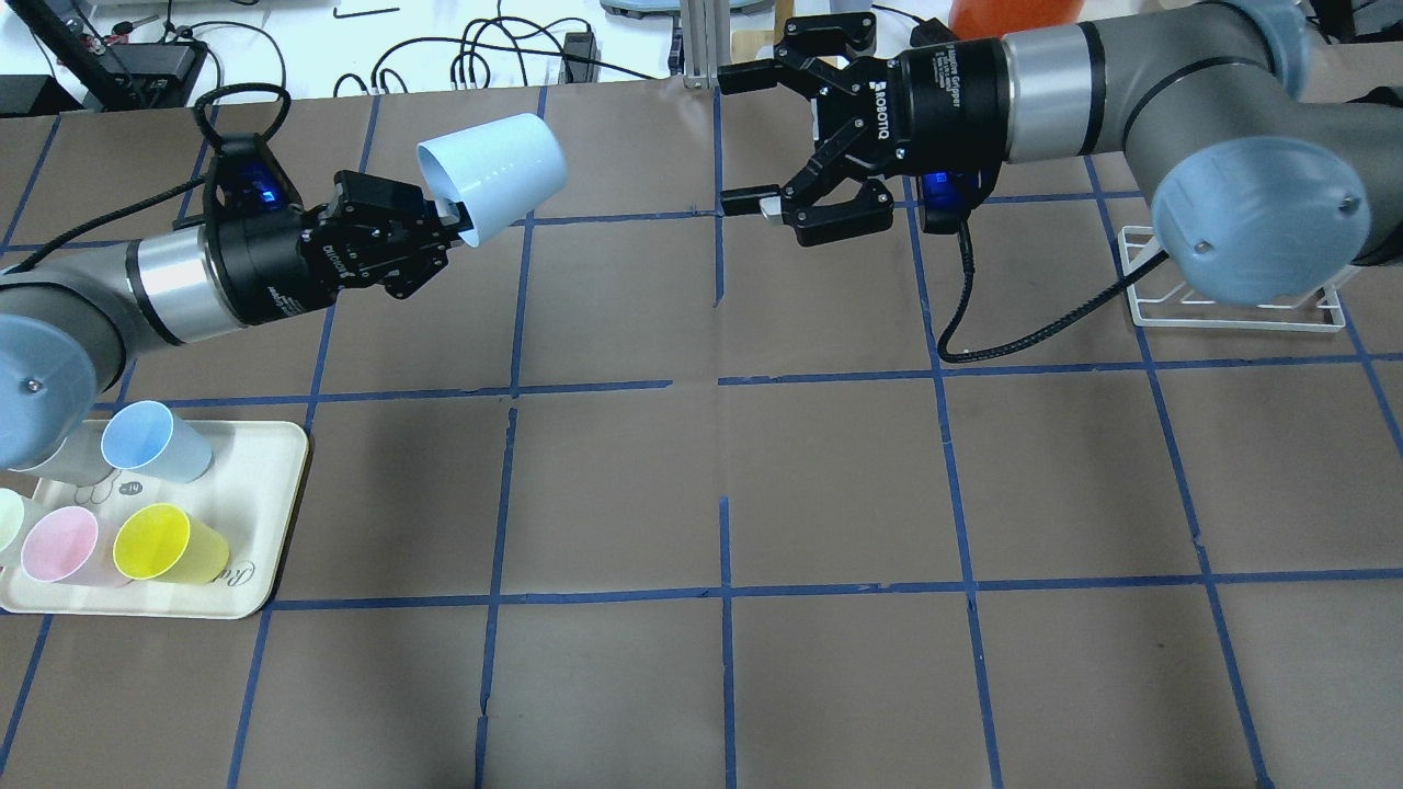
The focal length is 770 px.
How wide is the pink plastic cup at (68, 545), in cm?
9.7
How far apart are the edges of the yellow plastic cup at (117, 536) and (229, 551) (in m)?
0.10
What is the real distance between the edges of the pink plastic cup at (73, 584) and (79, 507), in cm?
8.0
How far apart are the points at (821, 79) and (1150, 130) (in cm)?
18.7
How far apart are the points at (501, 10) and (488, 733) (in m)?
1.12
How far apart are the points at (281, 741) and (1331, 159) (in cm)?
91.6
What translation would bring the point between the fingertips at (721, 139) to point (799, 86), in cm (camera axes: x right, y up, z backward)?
5.1, 3.8, -0.7
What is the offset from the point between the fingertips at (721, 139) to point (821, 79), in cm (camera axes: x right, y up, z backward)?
6.2, 3.0, 2.1
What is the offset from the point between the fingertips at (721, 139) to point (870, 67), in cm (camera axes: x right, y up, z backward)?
9.2, 3.8, 2.1
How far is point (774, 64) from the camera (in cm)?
49.6
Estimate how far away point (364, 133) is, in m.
1.08
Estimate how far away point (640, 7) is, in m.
1.22
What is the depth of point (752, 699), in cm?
74.1
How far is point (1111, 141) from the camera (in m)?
0.44
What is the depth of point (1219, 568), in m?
0.77
